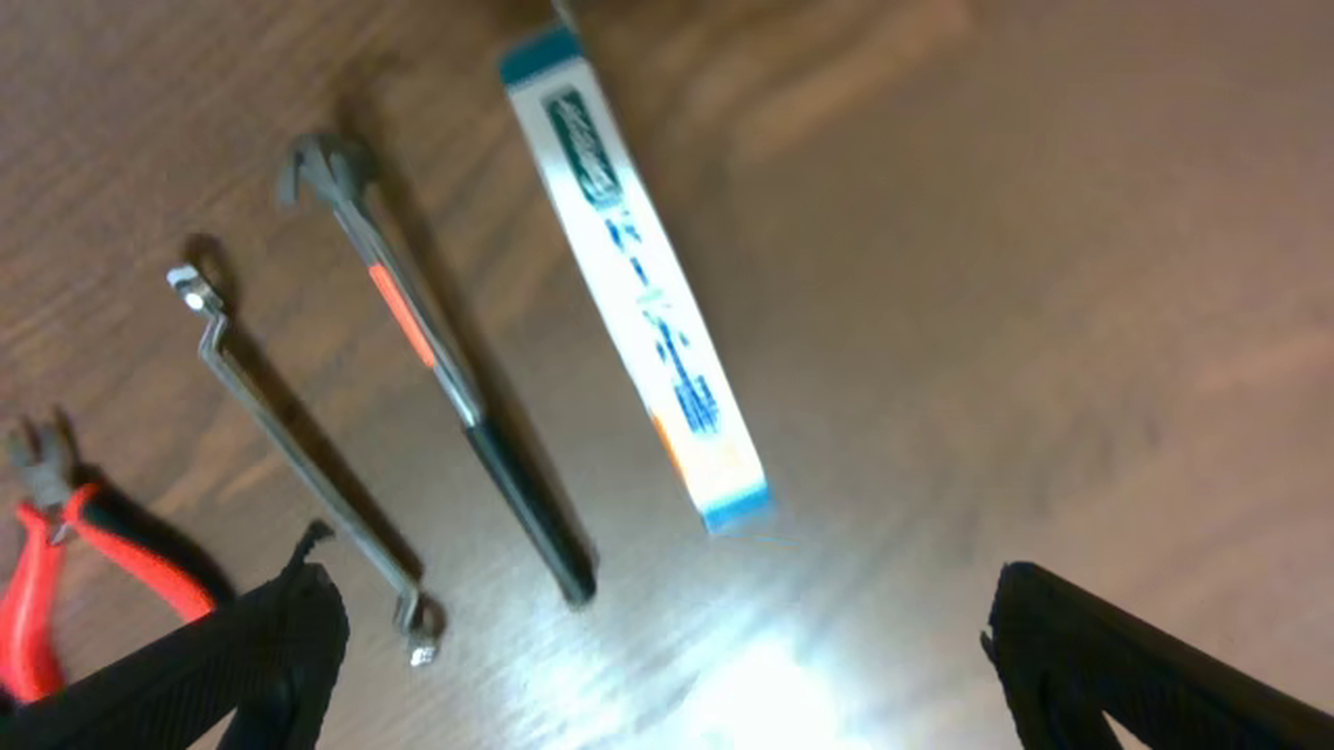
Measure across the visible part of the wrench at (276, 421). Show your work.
Actual span ≈ 16.6 cm
Endpoints: (172, 269), (435, 652)
Span in the image = √((435 − 172)² + (652 − 269)²) = 465 px
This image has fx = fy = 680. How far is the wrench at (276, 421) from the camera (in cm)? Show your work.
Distance = focal length × actual span / span in the image = 680 × 16.6 / 465 = 24.3 cm
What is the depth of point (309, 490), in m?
0.245
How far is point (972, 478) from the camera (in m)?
0.257
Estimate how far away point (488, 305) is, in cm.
23.8
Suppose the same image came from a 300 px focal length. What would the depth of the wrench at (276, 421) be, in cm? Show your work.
Distance = focal length × actual span / span in the image = 300 × 16.6 / 465 = 10.7 cm
